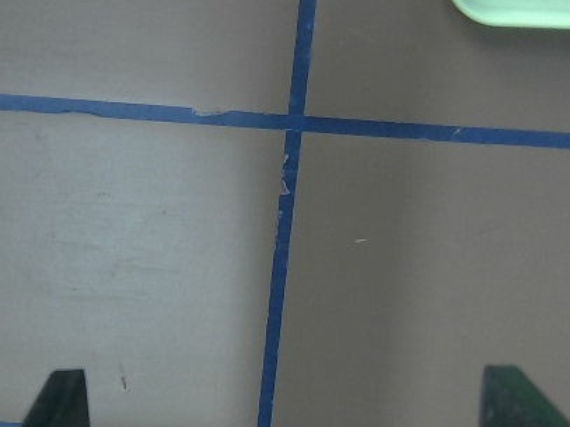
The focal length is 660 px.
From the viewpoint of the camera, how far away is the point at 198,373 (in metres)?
0.452

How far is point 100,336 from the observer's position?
0.439 m

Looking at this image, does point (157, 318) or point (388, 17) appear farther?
point (157, 318)

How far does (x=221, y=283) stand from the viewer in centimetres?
43.2

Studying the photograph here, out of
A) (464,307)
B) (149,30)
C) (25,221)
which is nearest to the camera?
(149,30)

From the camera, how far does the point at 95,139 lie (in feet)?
1.312

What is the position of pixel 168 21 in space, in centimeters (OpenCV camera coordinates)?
(-6.8, -11.3, 38.2)

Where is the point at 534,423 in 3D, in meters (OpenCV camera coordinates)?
(0.045, 0.038, 0.121)

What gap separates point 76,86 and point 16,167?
6.6 centimetres

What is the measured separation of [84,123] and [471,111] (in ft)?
0.774

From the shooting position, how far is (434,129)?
0.410 meters

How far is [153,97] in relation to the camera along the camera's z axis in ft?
1.294

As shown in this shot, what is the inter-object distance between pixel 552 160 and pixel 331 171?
5.37 inches

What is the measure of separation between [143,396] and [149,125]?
0.193 meters

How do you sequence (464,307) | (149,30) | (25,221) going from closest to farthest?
(149,30) → (25,221) → (464,307)

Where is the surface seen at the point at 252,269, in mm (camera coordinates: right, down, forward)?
(-21, 37, 431)

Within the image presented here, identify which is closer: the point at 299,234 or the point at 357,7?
the point at 357,7

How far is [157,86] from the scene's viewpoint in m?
0.393

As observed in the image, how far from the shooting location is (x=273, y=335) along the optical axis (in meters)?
0.446

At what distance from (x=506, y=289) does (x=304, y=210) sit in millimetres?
145

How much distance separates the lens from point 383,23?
1.277 feet

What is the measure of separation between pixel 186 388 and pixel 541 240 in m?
0.257

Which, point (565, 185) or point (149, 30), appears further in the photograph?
point (565, 185)
